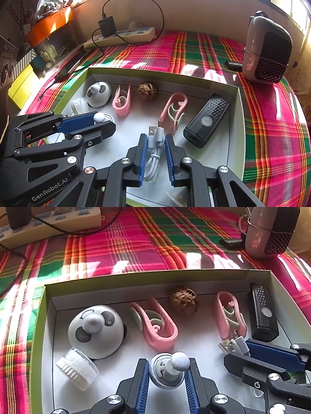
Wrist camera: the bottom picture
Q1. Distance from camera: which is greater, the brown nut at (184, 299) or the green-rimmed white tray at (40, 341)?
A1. The brown nut.

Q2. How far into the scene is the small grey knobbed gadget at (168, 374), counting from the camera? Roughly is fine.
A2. 11 cm.

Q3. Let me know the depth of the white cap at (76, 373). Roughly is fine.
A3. 10 cm.

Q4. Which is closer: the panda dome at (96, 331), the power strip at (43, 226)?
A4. The panda dome.

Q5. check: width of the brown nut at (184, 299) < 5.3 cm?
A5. Yes.

